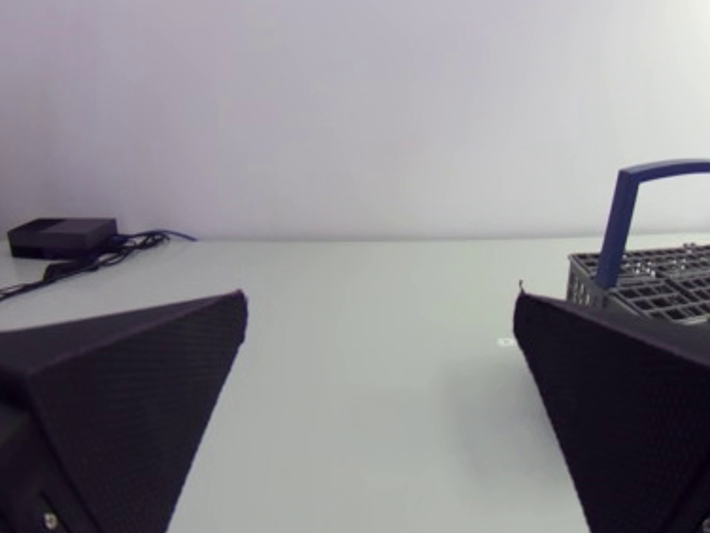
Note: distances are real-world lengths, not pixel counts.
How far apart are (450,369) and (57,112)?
0.92 m

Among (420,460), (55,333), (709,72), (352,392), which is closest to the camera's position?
(55,333)

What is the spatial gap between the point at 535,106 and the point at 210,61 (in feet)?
2.01

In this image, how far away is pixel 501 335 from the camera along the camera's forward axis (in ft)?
1.51

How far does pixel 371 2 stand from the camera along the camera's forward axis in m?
0.65

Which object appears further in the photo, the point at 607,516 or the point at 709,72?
the point at 709,72

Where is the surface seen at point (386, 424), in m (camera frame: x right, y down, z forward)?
(0.024, 0.131, 0.337)

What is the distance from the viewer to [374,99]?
0.71m

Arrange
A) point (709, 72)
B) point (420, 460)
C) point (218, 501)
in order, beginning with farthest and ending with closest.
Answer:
point (709, 72)
point (420, 460)
point (218, 501)

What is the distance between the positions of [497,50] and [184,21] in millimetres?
591

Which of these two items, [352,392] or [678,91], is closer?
[352,392]

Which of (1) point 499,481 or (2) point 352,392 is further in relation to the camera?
(2) point 352,392

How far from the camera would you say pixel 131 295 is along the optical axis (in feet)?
1.86

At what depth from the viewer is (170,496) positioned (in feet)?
0.23

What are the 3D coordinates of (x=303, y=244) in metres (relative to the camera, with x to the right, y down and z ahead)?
(-0.095, -0.039, 0.782)

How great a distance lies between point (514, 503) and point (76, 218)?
0.92 meters

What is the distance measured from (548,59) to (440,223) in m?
0.38

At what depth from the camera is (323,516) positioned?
0.812 feet

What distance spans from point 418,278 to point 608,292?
0.36 metres

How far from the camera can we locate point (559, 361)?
8.8cm

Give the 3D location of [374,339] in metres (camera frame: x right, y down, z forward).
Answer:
(0.021, 0.081, 0.469)

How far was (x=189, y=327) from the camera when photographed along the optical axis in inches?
3.11

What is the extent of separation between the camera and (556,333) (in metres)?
0.09
